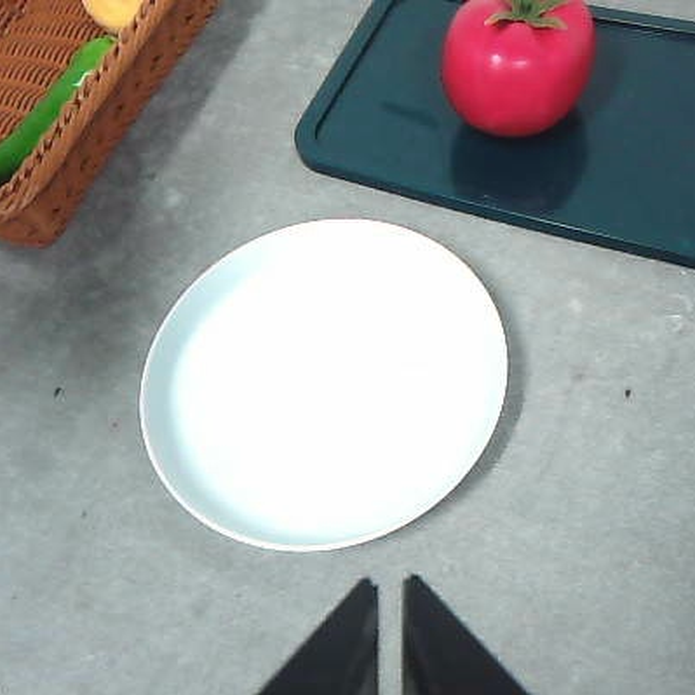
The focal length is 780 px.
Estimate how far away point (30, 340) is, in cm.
45.1
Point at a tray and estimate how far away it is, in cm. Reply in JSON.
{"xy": [688, 157], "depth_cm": 42.7}
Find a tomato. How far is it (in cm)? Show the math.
Pixel: (518, 63)
Endpoints: (441, 68), (591, 68)
Size in pixels = 591 - 441 = 150 px
Physical size ~ 7.7 cm
Distance = focal length * physical size / size in pixels = 780 * 7.7 / 150 = 40.0 cm
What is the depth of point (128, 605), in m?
0.373
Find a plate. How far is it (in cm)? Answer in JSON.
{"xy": [324, 384], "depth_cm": 40.4}
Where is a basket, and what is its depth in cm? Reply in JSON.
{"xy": [9, 96], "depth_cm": 53.8}
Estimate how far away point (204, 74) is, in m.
0.524
